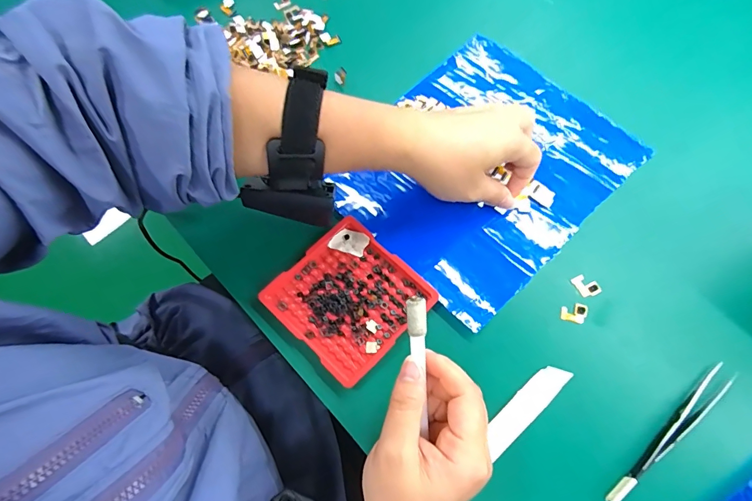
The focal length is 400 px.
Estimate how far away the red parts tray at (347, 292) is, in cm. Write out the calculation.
Edges: (397, 255), (307, 345)
True span ≈ 9.8 cm
Span in the image = √((397 − 307)² + (345 − 255)²) = 127 px
Distance from the camera = focal length × true span / span in the image = 400 × 9.8 / 127 = 30.9 cm
